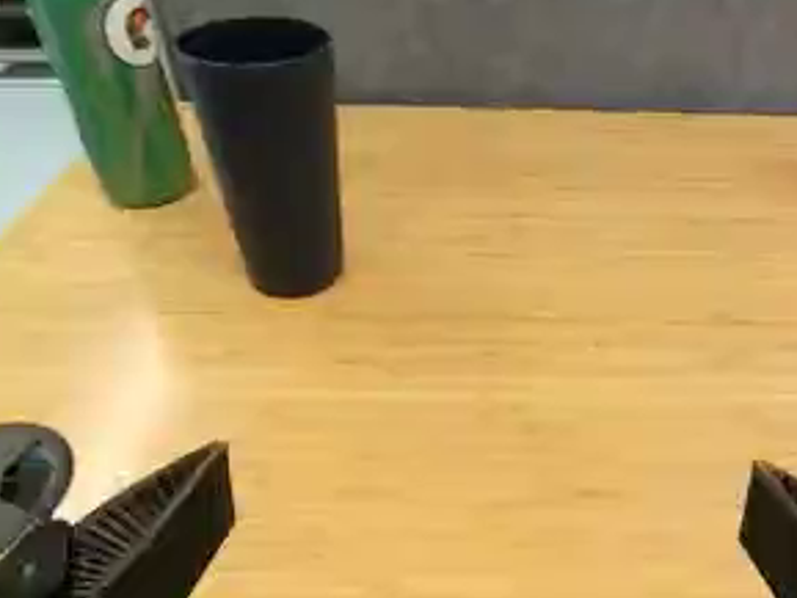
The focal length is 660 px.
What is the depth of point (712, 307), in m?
0.481
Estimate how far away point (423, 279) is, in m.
0.500
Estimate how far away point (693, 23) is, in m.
0.701
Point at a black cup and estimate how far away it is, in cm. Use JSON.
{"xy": [255, 73], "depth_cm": 36.1}
